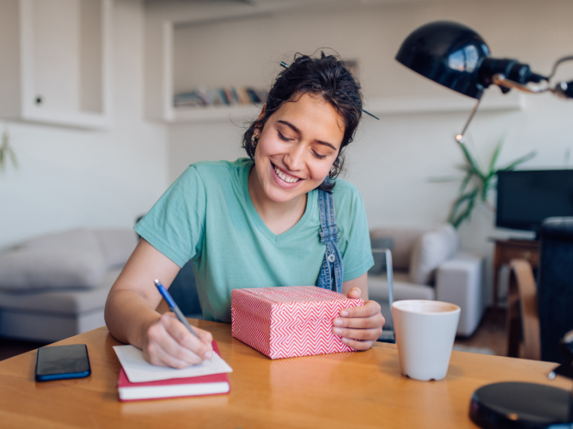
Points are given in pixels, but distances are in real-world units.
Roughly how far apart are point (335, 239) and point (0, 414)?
80 centimetres

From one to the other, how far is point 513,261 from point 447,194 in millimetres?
2214

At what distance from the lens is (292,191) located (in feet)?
3.59

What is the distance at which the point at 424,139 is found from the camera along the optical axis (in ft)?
13.8

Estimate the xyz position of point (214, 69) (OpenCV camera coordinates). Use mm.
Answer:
(-753, -1518, 4984)

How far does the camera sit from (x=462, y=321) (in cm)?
316

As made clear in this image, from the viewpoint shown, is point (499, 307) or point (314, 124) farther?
point (499, 307)

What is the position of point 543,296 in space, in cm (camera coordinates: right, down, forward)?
(84, 27, 155)

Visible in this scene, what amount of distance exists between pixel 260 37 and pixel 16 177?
8.57 ft

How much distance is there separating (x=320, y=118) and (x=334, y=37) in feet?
12.4

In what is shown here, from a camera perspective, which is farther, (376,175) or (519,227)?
(376,175)

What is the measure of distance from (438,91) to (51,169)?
10.9 feet

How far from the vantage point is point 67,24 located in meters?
3.93

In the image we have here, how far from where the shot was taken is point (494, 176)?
3922 mm

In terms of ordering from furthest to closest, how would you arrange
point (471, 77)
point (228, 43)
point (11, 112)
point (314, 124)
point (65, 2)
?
point (228, 43)
point (65, 2)
point (11, 112)
point (314, 124)
point (471, 77)

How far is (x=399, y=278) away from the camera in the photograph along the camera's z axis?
3.56 metres

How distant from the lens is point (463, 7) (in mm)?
4021

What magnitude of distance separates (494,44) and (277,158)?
11.9 ft

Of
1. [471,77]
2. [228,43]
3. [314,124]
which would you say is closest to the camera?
[471,77]

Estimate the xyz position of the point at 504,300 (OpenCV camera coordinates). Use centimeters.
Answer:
(181, 72, 395)

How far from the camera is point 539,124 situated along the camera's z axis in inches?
152

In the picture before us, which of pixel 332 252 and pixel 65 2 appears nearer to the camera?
pixel 332 252

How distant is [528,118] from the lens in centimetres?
389
